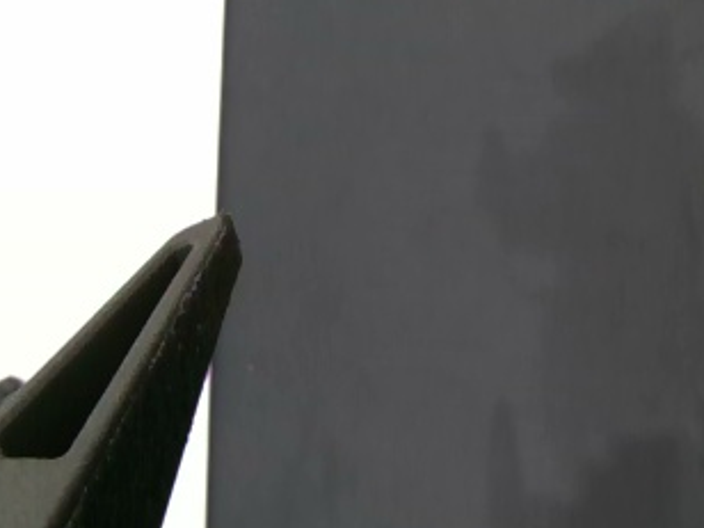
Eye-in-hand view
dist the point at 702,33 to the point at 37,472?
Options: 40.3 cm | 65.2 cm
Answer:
40.3 cm
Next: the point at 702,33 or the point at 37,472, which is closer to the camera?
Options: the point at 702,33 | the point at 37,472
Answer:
the point at 37,472
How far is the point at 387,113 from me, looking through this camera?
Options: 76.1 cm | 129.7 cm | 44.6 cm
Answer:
44.6 cm
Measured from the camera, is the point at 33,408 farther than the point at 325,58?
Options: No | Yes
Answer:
No
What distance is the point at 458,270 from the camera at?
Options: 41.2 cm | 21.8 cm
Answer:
41.2 cm
